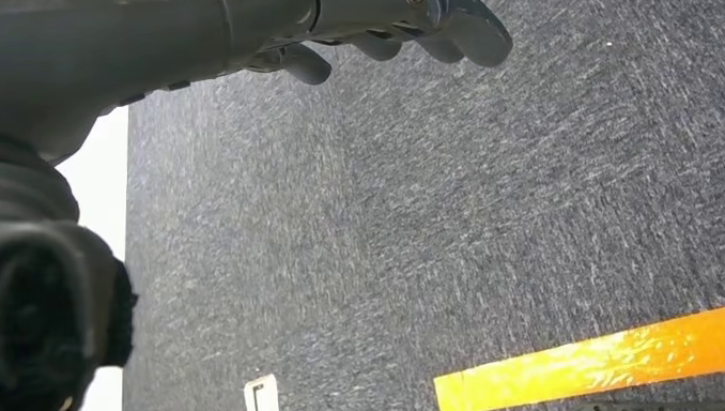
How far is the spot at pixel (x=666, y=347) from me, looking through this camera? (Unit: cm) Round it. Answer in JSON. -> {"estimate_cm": 45}
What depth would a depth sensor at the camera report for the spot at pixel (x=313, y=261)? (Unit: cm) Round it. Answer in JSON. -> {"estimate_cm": 93}
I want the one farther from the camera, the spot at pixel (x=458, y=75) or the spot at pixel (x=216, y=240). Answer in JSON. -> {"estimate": "spot at pixel (x=216, y=240)"}
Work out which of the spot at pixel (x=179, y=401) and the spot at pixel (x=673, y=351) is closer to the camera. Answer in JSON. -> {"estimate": "spot at pixel (x=673, y=351)"}
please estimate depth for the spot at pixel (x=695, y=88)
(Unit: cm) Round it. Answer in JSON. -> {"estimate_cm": 47}
